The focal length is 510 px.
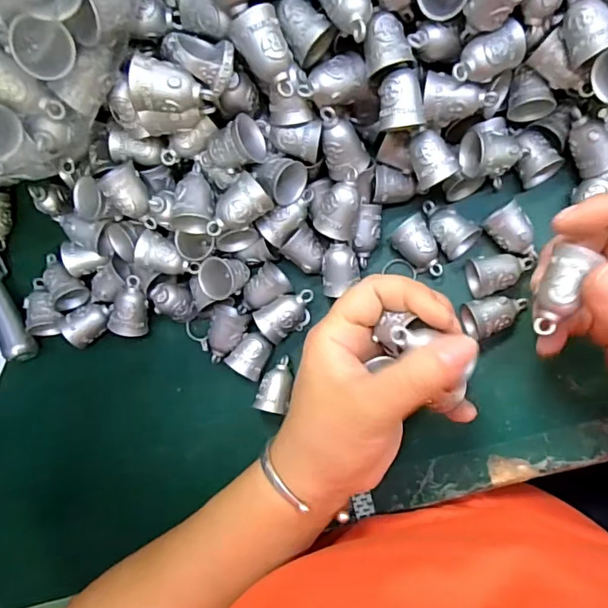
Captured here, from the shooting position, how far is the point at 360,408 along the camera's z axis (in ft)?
0.703

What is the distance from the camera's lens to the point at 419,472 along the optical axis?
31.0 centimetres

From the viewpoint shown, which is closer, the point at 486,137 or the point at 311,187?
the point at 486,137

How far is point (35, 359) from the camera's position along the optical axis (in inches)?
14.73

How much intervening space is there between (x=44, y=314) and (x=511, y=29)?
320 mm

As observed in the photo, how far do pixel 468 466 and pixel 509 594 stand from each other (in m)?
0.108

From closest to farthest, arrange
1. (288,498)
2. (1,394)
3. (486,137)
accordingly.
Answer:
(288,498)
(486,137)
(1,394)

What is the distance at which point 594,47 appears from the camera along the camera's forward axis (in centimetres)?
24.5

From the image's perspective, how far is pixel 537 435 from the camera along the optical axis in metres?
0.299

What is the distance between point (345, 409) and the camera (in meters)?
0.217

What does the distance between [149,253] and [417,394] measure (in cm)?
19.1

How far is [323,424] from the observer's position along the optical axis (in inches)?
8.77

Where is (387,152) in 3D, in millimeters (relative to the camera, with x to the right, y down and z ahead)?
(49, -84, 302)

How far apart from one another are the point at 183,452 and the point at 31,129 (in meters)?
0.206

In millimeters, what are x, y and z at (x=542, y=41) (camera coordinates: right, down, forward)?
(120, -129, 266)

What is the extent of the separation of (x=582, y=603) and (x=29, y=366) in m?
0.370

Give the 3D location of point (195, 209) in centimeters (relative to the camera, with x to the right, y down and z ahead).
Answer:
(-5.9, -5.0, 29.3)

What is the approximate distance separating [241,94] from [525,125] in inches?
6.43

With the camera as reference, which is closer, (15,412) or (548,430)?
(548,430)

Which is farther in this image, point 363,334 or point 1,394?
point 1,394

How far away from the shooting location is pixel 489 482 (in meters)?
0.302

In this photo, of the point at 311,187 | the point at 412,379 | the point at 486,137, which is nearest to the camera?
the point at 412,379

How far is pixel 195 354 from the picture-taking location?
341 mm
